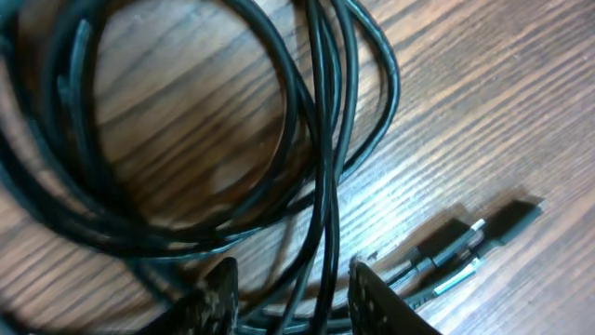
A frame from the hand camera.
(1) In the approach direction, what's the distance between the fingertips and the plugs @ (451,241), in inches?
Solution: about 1.6 in
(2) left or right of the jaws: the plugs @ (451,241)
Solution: right
